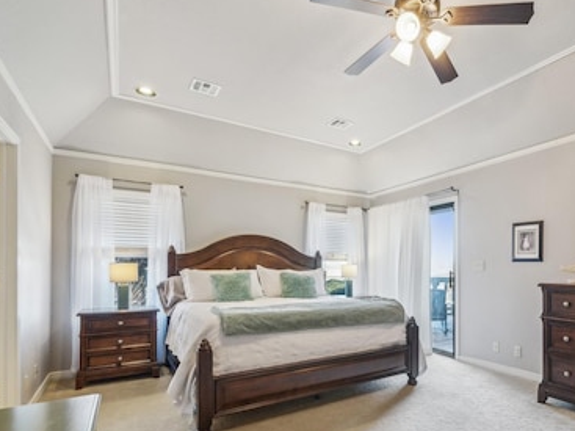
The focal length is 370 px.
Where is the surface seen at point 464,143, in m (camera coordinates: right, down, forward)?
(2.09, -0.84, 4.16)

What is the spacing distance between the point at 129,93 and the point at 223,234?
207 centimetres

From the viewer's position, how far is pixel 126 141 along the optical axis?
4961mm

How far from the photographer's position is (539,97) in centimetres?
309

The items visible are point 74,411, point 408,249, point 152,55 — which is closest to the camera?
point 74,411

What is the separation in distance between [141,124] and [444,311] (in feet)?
16.9

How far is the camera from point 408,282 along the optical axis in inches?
201

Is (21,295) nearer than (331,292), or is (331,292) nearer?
(21,295)

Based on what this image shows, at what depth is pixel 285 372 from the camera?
2.98m

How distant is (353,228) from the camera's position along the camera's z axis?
244 inches

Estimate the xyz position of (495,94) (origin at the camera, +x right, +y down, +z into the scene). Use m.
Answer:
(1.98, -1.14, 3.34)

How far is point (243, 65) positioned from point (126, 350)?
3.12m

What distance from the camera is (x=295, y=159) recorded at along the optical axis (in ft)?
18.1

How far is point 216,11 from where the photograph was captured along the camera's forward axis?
2.81 meters

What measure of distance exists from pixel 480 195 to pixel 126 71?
380 centimetres

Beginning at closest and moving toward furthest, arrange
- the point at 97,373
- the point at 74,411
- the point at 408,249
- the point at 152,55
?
the point at 74,411
the point at 152,55
the point at 97,373
the point at 408,249

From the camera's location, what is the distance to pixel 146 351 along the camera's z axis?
438 cm

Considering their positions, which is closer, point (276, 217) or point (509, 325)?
point (509, 325)

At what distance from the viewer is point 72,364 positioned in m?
4.63

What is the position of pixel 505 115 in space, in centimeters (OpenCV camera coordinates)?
(218, -100, 348)

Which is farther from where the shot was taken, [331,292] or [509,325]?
[331,292]

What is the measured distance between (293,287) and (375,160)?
2227mm

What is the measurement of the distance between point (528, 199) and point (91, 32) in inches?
158
